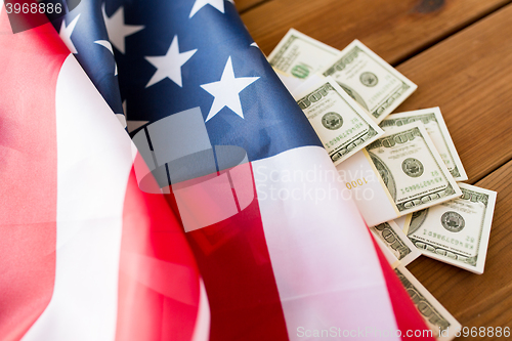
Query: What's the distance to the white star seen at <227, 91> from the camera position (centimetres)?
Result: 28.2 cm
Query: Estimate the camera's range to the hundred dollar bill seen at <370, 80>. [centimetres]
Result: 34.4 cm
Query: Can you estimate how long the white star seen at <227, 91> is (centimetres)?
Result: 4.8 cm
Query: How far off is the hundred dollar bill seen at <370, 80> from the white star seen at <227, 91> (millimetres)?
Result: 135 mm
